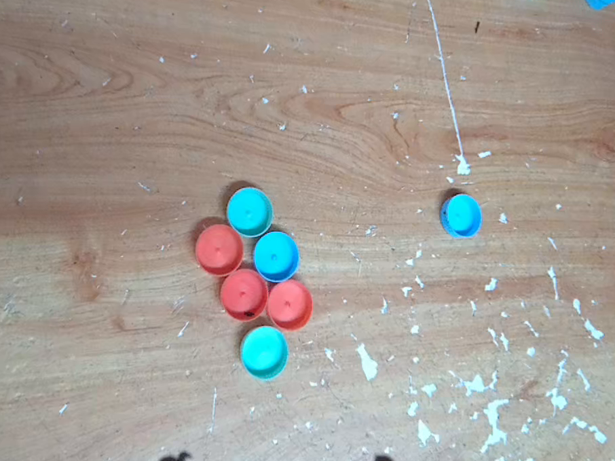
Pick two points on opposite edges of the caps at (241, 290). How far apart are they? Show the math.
Actual size ≈ 2.7 cm
Edge pixels: (227, 275), (261, 312)
Apparent size = √((261 - 227)² + (312 - 275)²) = 50 px
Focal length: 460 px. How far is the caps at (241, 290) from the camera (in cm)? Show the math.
Distance = focal length × actual size / apparent size = 460 × 2.7 / 50 = 24.8 cm
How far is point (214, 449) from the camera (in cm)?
24.2
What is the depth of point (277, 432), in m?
0.251
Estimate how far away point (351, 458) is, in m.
0.260
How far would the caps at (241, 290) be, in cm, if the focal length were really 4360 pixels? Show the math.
Distance = focal length × actual size / apparent size = 4360 × 2.7 / 50 = 235.4 cm
